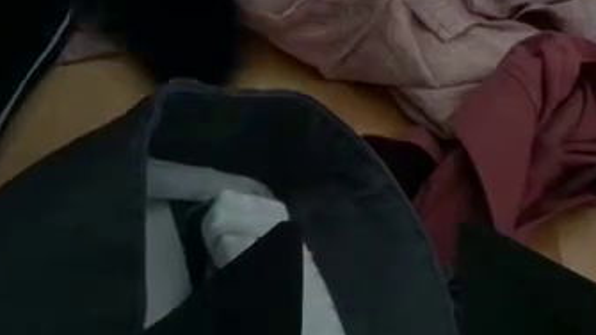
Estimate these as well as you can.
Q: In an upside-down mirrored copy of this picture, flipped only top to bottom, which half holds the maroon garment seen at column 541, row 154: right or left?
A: Right
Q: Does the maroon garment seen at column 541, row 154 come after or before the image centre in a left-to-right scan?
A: After
